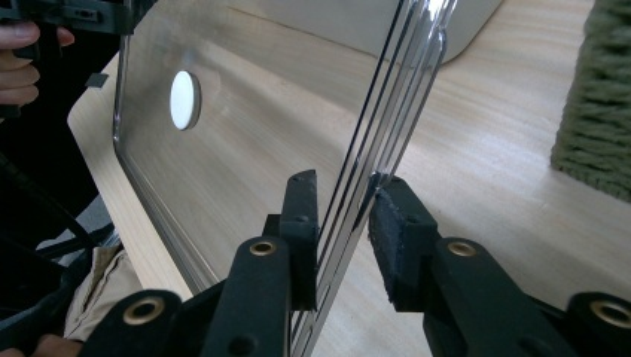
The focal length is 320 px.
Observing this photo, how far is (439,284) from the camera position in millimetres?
65

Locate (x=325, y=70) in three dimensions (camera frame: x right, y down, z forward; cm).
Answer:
(0.7, -7.7, 23.2)

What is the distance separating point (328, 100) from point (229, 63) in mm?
125

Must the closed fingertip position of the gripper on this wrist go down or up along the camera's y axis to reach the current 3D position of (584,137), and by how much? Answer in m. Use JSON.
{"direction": "up", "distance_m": 0.021}

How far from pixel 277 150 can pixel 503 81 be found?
14.0 centimetres

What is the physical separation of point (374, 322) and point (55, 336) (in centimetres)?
28.0

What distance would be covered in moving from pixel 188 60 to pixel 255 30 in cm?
8.7

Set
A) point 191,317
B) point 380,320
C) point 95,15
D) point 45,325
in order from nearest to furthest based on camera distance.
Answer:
1. point 191,317
2. point 380,320
3. point 95,15
4. point 45,325

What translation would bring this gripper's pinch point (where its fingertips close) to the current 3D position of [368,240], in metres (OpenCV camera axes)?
(0.019, 0.026, 0.056)

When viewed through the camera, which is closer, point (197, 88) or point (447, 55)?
point (447, 55)

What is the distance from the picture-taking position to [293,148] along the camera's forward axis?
21.8 cm

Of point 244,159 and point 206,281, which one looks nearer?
point 206,281

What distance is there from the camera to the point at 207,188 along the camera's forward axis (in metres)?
0.243

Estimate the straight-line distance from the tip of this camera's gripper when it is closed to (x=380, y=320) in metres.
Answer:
0.075

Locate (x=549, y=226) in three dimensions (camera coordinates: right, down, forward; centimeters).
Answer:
(9.9, 2.1, 13.5)

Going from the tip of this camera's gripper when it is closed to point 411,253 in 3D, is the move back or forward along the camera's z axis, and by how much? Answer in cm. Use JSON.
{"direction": "back", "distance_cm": 3.7}

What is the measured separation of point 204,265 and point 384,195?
166 mm

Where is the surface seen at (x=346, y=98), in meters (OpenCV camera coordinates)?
(0.020, -0.052, 0.214)

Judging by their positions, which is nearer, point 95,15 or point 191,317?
point 191,317

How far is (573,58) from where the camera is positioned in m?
0.157

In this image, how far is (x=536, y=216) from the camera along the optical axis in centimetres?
13.9

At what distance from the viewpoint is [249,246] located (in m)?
0.072

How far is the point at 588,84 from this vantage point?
0.297 feet

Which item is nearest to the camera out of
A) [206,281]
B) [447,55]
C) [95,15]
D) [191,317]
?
[191,317]

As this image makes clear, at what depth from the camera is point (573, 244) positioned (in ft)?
0.424

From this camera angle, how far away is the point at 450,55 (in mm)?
183

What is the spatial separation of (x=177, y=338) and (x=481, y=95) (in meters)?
0.177
